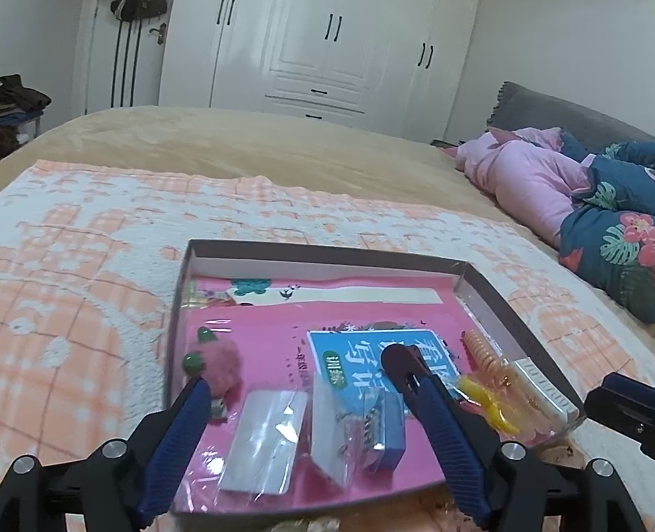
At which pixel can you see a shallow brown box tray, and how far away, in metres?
[502,309], 0.321 metres

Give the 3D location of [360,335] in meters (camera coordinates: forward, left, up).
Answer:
(0.278, -0.027, -0.057)

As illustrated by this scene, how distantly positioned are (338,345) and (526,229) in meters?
0.770

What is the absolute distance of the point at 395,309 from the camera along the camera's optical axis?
32.4 centimetres

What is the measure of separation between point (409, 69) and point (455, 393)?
2.858 m

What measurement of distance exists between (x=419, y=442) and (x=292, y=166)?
60.7cm

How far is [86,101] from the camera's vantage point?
2282 mm

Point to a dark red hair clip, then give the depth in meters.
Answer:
(405, 365), 0.229 meters

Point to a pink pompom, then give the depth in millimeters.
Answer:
(219,365), 186 millimeters

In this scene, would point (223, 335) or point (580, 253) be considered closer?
point (223, 335)

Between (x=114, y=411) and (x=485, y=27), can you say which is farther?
(x=485, y=27)

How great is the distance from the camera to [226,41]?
6.627 feet

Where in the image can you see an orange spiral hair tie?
(482, 356)

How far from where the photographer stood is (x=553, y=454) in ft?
0.659

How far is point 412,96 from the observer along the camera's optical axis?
257.0cm

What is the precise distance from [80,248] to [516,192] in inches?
38.10

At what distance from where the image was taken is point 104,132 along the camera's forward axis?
2.479ft

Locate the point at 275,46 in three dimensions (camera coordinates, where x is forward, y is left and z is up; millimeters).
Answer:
(2133, 360, 1630)

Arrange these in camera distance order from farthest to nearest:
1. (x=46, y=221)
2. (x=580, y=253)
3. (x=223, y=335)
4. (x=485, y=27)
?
(x=485, y=27), (x=580, y=253), (x=46, y=221), (x=223, y=335)

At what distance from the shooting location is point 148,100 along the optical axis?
8.053 feet

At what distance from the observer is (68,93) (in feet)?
6.907

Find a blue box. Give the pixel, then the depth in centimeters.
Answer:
[388, 431], 16.9 centimeters
